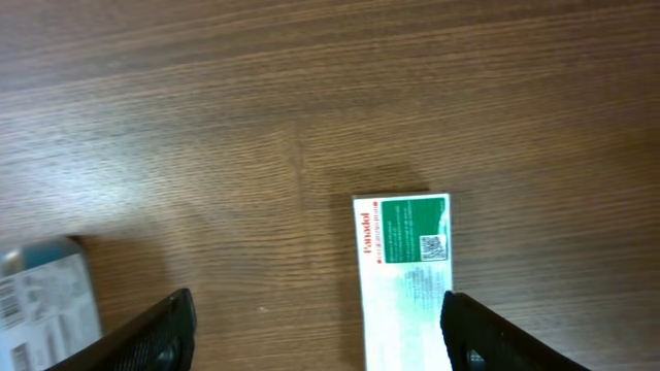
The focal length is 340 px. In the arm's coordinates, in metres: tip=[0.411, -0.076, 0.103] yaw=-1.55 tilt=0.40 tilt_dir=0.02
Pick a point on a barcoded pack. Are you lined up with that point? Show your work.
Barcoded pack: at (46, 299)
Spot straight below the gripper: (327, 234)
Gap right in the picture ≈ -0.150 m
Gap up in the picture ≈ -0.031 m
Picture right, in the arm's axes = (cos(yaw), sin(yaw)) = (cos(-1.55), sin(-1.55)) = (0.021, -1.000)
Picture up, in the arm's axes = (-sin(yaw), cos(yaw)) = (1.000, 0.021)
Move = gap right * picture right + gap up * picture up = -0.150 * (0.021, -1.000) + (-0.031) * (1.000, 0.021) = (-0.034, 0.149) m
Goal = tip + move = (0.411, -0.076) + (-0.034, 0.149) = (0.377, 0.073) m
Distance to move = sqrt((-0.034)^2 + 0.149^2) = 0.153 m
Lined up (within 0.02 m)? 0.153 >= 0.02, so no
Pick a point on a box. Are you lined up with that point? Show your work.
Box: at (405, 276)
Spot straight below the gripper: (327, 234)
Gap right in the picture ≈ 0.044 m
Gap up in the picture ≈ -0.018 m
Picture right, in the arm's axes = (cos(yaw), sin(yaw)) = (cos(-1.55), sin(-1.55)) = (0.021, -1.000)
Picture up, in the arm's axes = (-sin(yaw), cos(yaw)) = (1.000, 0.021)
Move = gap right * picture right + gap up * picture up = 0.044 * (0.021, -1.000) + (-0.018) * (1.000, 0.021) = (-0.017, -0.044) m
Goal = tip + move = (0.411, -0.076) + (-0.017, -0.044) = (0.394, -0.120) m
Distance to move = sqrt((-0.017)^2 + (-0.044)^2) = 0.047 m
Lined up (within 0.02 m)? 0.047 >= 0.02, so no
